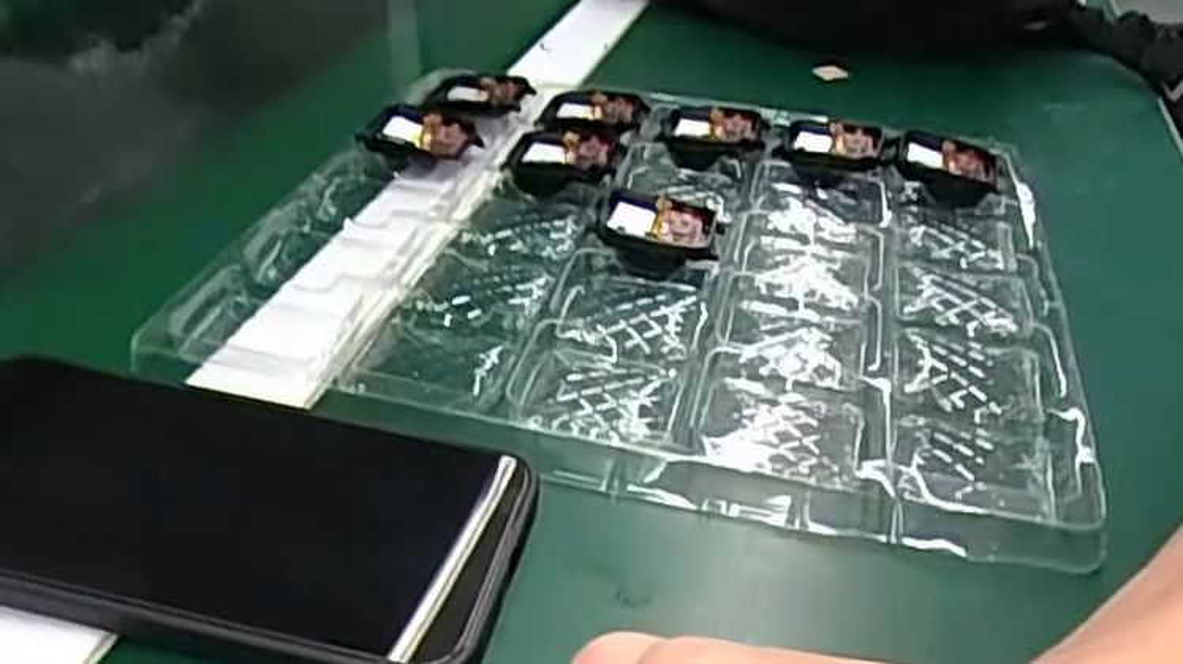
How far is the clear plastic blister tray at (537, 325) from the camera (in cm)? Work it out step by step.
Edge pixels: (132, 337), (1106, 502)
Actual size ≈ 36.6 cm
Size in the image = √((1106 - 132)² + (502 - 337)²) = 988 px
Focal length ≈ 1080 px
Distance = focal length · actual size / size in the image = 1080 · 36.6 / 988 = 40.0 cm
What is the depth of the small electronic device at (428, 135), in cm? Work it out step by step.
Edge pixels: (358, 133), (484, 143)
Actual size ≈ 5.5 cm
Size in the image = √((484 - 358)² + (143 - 133)²) = 126 px
Distance = focal length · actual size / size in the image = 1080 · 5.5 / 126 = 47.1 cm
